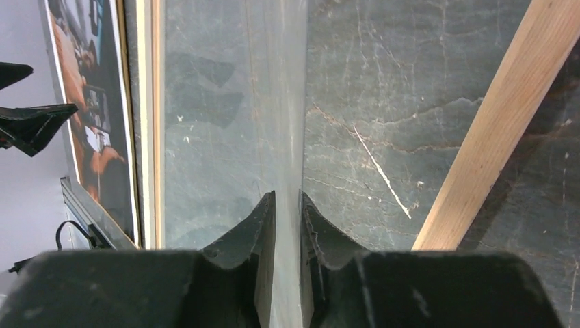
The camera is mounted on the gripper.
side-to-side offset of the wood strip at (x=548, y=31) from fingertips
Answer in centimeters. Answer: right by 10.8 cm
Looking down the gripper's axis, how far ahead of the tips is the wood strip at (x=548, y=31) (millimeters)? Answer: 37 mm
